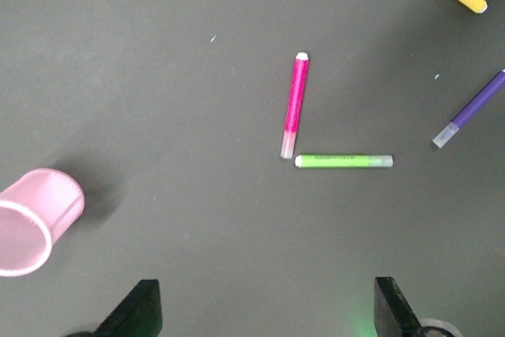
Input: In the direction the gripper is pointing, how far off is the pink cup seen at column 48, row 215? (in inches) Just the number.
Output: 9.2
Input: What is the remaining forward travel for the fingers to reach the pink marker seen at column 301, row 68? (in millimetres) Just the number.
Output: 293
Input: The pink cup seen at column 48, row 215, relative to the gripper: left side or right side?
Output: left
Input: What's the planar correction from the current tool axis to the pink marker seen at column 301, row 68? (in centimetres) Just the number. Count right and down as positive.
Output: (2.1, -15.1)
